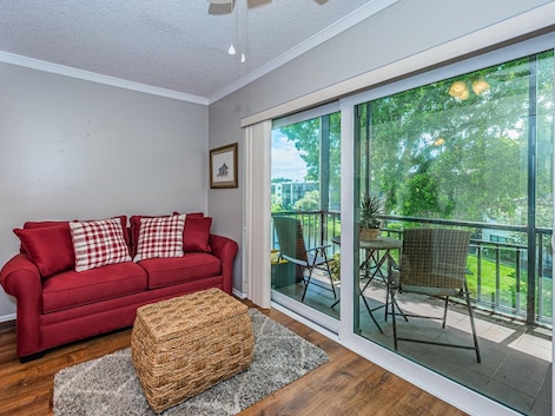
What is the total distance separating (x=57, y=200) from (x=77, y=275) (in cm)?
100

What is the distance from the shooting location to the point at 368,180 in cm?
211

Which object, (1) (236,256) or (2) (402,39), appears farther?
(1) (236,256)

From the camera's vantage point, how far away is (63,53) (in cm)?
246

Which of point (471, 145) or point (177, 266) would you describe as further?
point (177, 266)

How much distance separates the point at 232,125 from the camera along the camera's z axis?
3297 mm

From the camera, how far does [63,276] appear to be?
217 centimetres

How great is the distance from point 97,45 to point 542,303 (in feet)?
11.3

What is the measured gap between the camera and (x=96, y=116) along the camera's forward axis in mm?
2931

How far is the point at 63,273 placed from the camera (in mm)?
2229

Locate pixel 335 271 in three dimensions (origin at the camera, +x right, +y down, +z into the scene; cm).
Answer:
(52, 58, 258)

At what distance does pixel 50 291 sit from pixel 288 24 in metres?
2.58

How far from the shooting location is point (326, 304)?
2.64 meters

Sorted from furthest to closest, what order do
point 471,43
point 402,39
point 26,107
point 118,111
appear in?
point 118,111, point 26,107, point 402,39, point 471,43

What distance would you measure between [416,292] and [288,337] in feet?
3.41

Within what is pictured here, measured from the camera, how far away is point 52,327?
2001 mm

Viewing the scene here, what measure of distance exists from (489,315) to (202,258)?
2298 mm

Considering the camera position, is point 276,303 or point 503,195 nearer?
point 503,195

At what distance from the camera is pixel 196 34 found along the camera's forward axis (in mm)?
2170

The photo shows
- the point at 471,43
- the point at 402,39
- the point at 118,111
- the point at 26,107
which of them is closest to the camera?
the point at 471,43

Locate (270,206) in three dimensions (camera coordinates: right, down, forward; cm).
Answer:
(-8, -1, 289)

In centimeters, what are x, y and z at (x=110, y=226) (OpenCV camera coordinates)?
(-157, 18, 262)

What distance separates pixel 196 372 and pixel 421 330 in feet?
4.79
